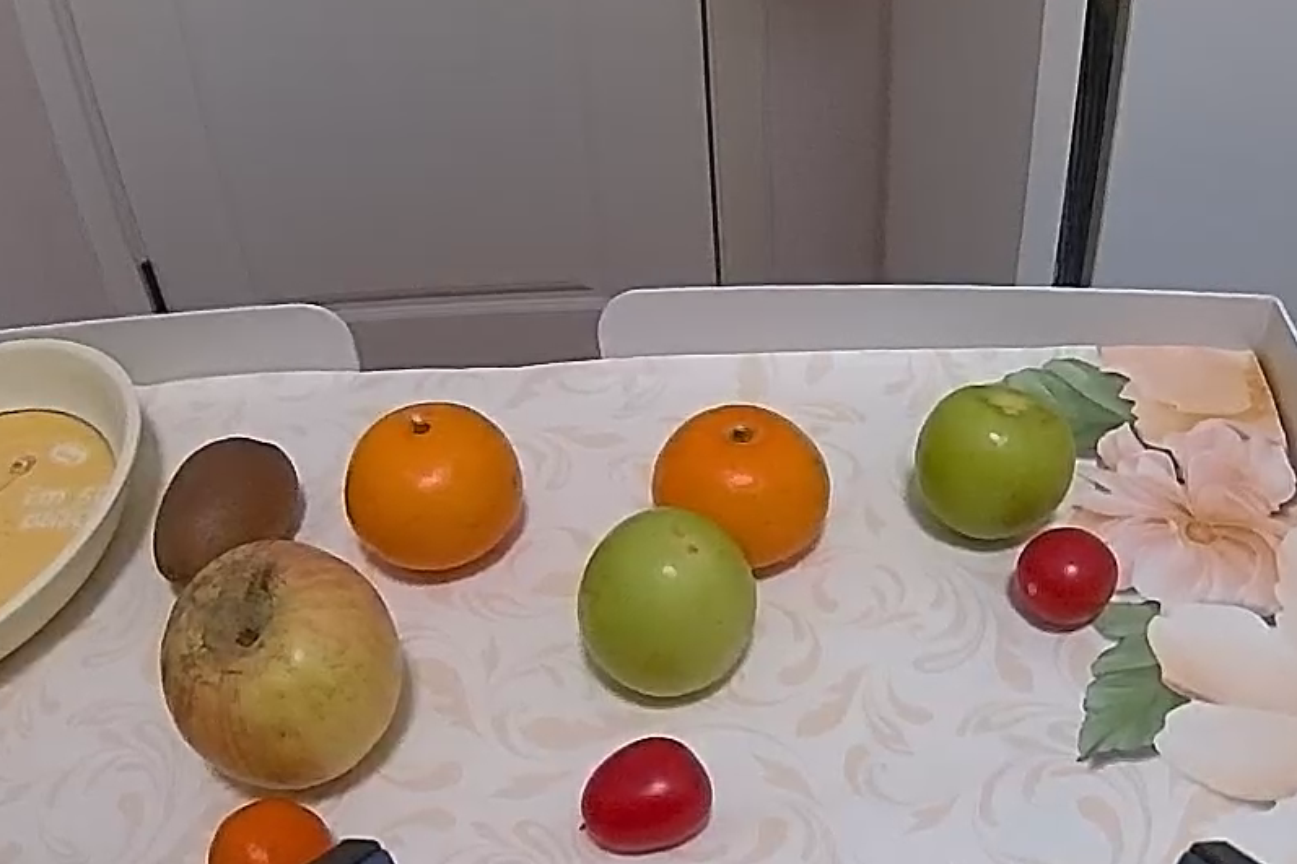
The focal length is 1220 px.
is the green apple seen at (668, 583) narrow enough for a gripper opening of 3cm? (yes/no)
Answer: No.
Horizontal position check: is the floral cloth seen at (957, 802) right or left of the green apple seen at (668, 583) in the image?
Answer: right
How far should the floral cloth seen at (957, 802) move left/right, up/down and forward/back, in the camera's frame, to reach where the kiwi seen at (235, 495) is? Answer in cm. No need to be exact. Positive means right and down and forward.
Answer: -25, -10, 5
